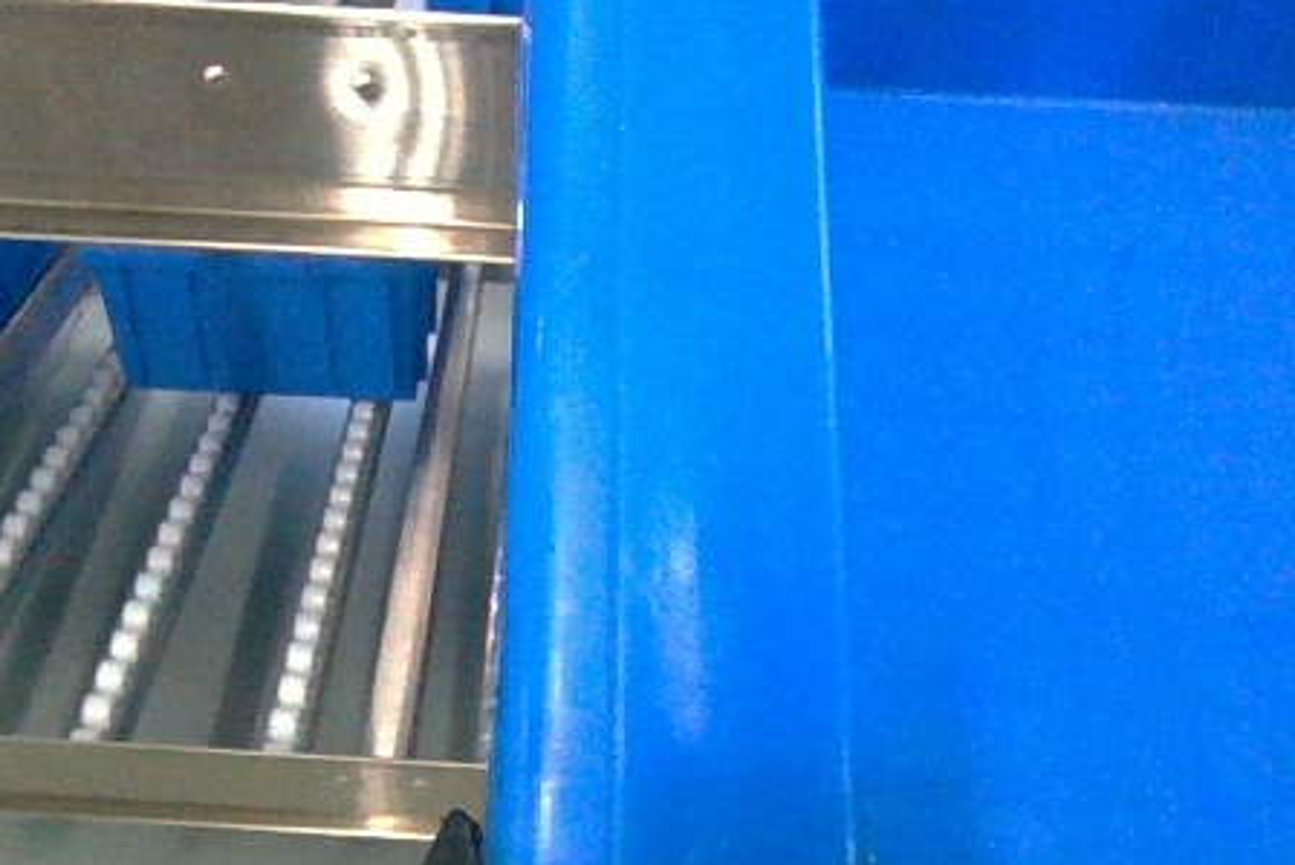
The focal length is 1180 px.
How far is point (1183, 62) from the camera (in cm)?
27.4
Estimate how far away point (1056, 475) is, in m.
0.248
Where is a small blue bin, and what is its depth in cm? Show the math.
Position in the image: (203, 322)
Endpoints: (111, 317), (428, 332)
Size in the image = √((428 - 111)² + (332 - 317)²) = 317 px
Actual size ≈ 29.5 cm
Distance from the camera = focal length × actual size / size in the image = 1180 × 29.5 / 317 = 109.8 cm
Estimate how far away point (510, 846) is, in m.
0.073
